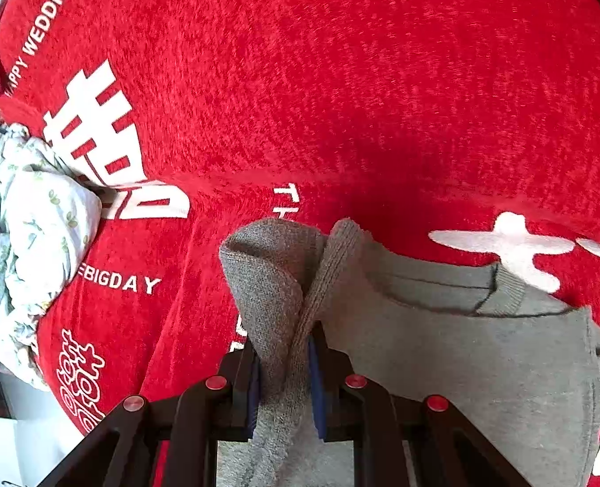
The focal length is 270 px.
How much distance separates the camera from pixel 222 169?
0.27m

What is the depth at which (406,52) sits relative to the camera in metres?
0.12

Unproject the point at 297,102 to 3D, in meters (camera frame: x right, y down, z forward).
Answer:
(0.000, -0.101, 0.177)

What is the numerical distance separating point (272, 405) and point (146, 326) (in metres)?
0.31

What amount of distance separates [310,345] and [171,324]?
27.5 cm

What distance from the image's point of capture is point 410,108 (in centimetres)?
15.0

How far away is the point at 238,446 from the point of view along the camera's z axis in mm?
92

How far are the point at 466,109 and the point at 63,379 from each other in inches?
26.31

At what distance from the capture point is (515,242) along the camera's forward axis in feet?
0.69

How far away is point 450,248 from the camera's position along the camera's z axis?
232mm

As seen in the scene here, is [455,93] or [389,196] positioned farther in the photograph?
[389,196]

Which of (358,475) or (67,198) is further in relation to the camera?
(67,198)

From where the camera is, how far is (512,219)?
0.21 m

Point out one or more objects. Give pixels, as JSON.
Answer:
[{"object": "crumpled white leaf-print garment", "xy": [38, 243]}]

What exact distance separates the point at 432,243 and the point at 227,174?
0.22 m

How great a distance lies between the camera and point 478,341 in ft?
0.58

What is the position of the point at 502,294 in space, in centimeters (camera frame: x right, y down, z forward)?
(17.3, 3.9, 18.2)
